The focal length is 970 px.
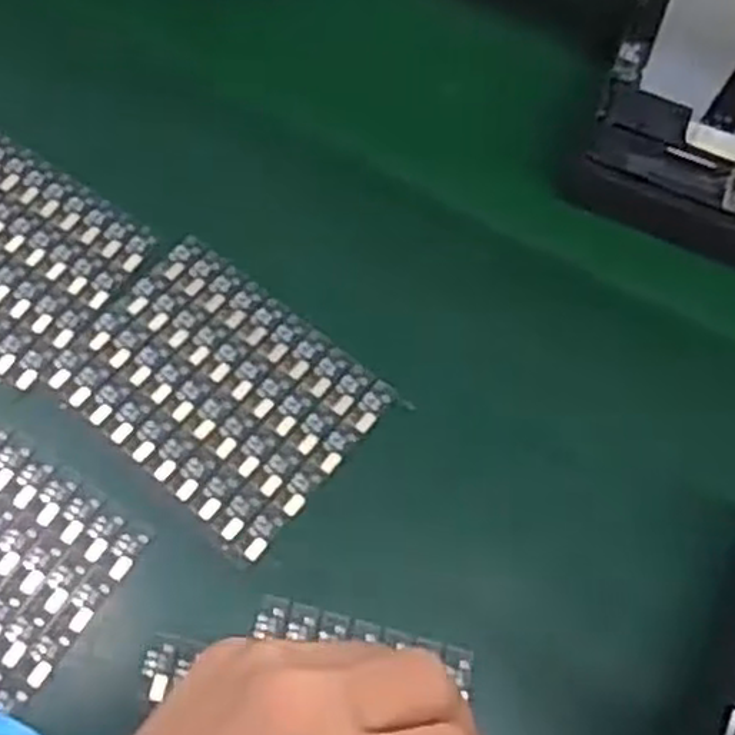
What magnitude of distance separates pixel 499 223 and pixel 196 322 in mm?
132

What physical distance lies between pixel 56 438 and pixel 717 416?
9.44 inches

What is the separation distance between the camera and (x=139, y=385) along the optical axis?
1.110 ft

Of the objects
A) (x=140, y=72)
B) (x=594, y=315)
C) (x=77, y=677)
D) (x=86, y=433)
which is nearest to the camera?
(x=77, y=677)

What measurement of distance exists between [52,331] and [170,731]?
0.153m

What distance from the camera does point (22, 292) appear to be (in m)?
0.345

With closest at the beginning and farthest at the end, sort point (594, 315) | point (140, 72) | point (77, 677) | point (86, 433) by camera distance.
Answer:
point (77, 677) < point (86, 433) < point (594, 315) < point (140, 72)

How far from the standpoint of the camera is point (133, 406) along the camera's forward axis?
0.335 m

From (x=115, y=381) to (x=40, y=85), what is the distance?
0.165 m

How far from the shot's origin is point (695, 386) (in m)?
0.378

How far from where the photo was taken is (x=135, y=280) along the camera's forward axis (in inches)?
13.99

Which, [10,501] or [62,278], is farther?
[62,278]

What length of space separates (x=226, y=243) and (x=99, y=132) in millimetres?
84

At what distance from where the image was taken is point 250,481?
33.1 cm

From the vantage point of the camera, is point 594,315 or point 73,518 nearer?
point 73,518

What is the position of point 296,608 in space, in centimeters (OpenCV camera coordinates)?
(-2.4, 7.8, 31.8)

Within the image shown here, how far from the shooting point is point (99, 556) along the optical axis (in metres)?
0.313

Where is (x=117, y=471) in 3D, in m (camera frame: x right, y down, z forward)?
(-0.086, 0.035, 0.324)

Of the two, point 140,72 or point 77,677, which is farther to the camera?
point 140,72

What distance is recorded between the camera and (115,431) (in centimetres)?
32.9

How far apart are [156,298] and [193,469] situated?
68 millimetres

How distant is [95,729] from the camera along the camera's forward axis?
0.959 ft

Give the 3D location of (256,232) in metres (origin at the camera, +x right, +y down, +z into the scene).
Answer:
(-0.047, -0.057, 0.397)
